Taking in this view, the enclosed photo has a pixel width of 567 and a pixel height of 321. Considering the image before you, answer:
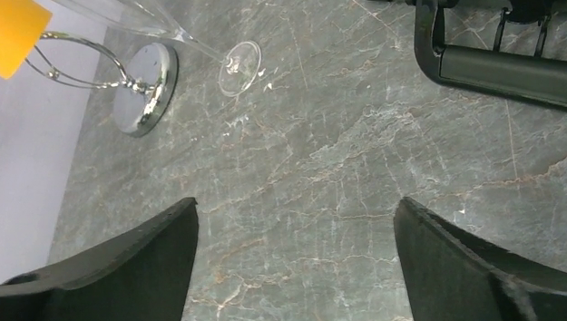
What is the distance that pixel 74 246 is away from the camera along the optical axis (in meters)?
0.632

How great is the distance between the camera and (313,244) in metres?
0.315

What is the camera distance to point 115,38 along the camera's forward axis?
0.770 meters

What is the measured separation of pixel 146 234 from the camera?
10.5 cm

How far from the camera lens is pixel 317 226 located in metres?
0.318

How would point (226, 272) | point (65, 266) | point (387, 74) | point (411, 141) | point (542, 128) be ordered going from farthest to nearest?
point (226, 272), point (387, 74), point (411, 141), point (542, 128), point (65, 266)

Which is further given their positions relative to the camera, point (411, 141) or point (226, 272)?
point (226, 272)

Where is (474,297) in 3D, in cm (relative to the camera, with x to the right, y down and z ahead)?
(4.0, 2.9, 8.0)

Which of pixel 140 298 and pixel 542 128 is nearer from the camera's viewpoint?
pixel 140 298

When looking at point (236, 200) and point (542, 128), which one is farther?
point (236, 200)

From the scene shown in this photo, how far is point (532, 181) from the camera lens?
0.722ft

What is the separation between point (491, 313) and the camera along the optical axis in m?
0.073

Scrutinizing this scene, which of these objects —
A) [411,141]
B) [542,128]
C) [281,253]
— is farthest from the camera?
[281,253]

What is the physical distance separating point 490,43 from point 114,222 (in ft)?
1.678

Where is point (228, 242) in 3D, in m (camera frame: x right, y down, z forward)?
(-0.053, 0.080, 0.385)

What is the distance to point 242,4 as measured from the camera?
488 mm

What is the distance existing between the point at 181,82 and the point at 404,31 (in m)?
0.328

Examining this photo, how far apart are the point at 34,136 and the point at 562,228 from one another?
2.805ft

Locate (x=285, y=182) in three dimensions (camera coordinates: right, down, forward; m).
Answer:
(0.002, 0.020, 0.355)

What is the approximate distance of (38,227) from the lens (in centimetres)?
76.2

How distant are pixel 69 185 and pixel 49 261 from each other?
13.5cm

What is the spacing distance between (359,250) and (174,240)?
19.3cm
